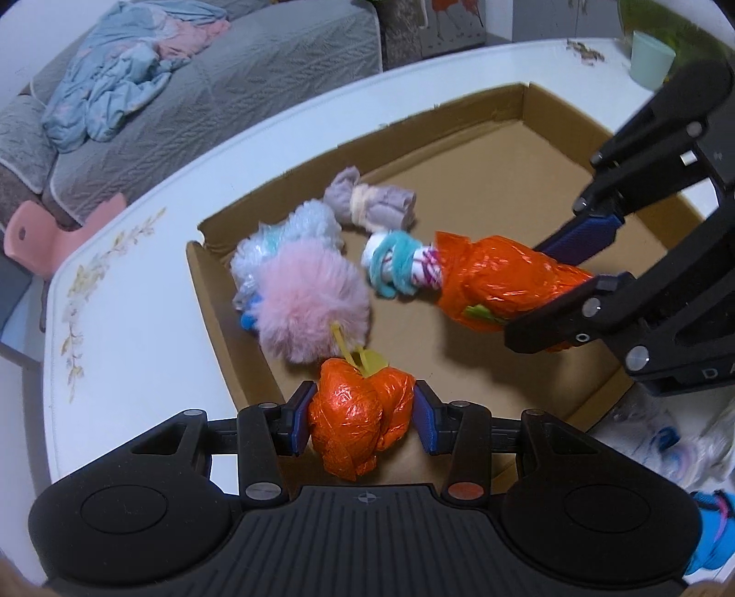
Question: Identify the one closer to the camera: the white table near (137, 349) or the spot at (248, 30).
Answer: The white table near (137, 349)

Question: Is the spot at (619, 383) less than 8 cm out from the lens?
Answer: No

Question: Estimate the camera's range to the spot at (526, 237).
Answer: ~22.0 cm

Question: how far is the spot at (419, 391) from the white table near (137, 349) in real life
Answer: ~23.9 cm

